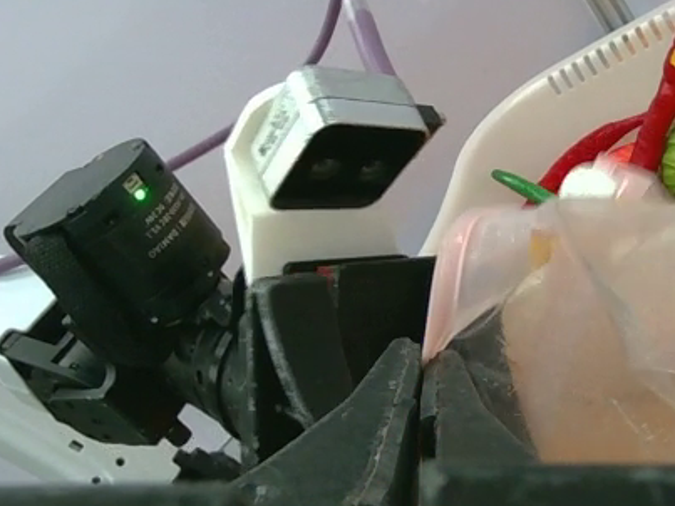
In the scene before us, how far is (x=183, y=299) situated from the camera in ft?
0.908

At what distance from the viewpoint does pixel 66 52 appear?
761mm

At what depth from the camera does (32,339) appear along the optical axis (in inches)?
13.89

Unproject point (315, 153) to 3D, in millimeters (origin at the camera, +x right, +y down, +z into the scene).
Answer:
(-6, -30, 221)

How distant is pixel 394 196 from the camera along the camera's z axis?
88.8cm

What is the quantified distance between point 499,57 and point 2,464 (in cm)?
73.6

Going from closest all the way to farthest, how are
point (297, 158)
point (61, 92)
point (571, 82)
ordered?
1. point (297, 158)
2. point (571, 82)
3. point (61, 92)

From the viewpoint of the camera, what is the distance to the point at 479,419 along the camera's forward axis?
0.098 metres

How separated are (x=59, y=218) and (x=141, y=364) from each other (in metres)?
0.073

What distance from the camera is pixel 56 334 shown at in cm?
35.5

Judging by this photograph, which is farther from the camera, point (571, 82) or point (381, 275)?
point (571, 82)

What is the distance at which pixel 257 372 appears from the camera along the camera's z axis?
8.23 inches

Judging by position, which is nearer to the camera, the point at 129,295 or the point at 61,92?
the point at 129,295

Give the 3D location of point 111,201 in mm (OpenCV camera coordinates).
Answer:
(-75, -17, 259)

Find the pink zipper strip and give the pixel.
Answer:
(461,253)

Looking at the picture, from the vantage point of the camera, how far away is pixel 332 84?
0.221 m

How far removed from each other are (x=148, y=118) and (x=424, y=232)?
1.129ft

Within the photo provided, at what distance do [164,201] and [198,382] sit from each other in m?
0.069
